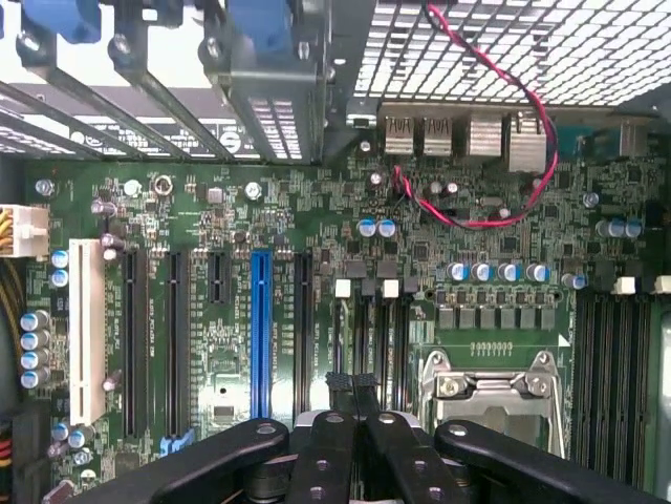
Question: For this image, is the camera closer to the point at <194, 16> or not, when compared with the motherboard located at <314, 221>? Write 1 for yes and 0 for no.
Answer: 1

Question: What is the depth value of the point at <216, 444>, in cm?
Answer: Roughly 9.1 centimeters.

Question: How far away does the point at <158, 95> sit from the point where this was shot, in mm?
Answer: Roughly 112 millimeters.

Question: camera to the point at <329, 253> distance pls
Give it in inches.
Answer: Roughly 8.1 inches.

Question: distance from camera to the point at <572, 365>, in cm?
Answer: Roughly 21.5 centimeters.

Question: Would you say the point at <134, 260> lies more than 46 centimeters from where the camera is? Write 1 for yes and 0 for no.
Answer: 0

